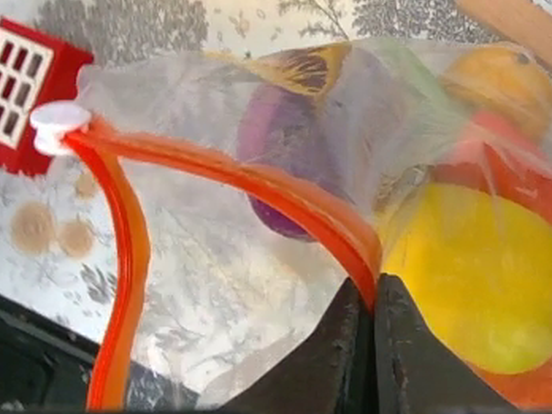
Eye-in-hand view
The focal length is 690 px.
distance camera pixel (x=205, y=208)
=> 18.5 in
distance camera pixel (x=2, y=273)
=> 21.4 in
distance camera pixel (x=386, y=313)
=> 4.6 in
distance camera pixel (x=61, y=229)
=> 20.6 in
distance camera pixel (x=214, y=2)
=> 19.2 in
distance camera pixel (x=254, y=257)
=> 18.0 in
